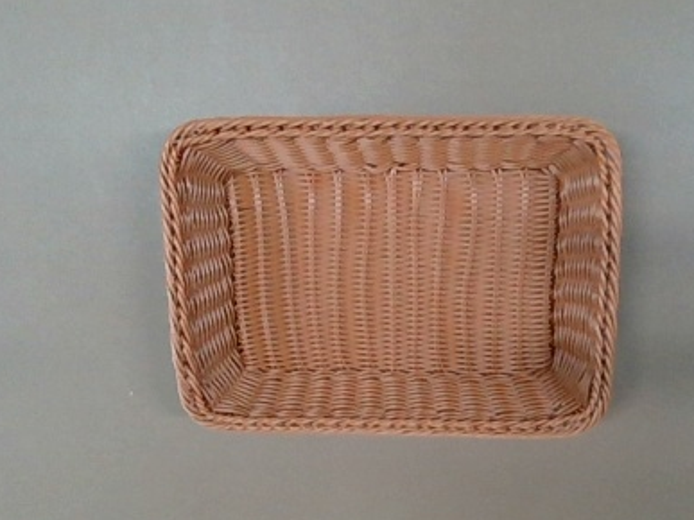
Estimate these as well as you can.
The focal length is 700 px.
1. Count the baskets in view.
One basket
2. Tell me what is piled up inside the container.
Nothing is piled up inside it; the container is empty.
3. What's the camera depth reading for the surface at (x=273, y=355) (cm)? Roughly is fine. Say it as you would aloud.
sixty-one centimetres
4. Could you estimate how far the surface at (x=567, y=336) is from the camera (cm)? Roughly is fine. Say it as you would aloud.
fifty-six centimetres
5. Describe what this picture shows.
An empty, rectangular, orange-brown woven basket with a braided rim sits on a plain grey surface, seen from above.
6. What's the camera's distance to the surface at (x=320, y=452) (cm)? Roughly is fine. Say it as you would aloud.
sixty-two centimetres
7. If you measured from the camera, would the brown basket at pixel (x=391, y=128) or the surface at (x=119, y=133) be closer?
the brown basket at pixel (x=391, y=128)
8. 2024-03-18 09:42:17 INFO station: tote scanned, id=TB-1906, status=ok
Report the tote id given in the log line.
TB-1906
